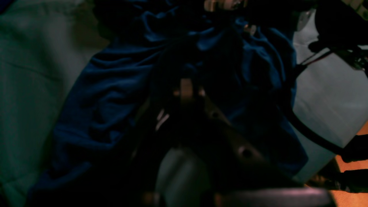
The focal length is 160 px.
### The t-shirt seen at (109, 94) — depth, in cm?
It's about 21.1 cm away.

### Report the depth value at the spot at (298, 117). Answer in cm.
Somewhere near 23.1 cm.

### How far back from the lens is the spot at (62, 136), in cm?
18.6 cm, roughly.

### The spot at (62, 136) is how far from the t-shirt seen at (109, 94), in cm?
It's about 7.2 cm.

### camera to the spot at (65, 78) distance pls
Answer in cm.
Around 22.9 cm.

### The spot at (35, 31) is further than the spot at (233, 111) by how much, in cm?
The gap is 6.1 cm.

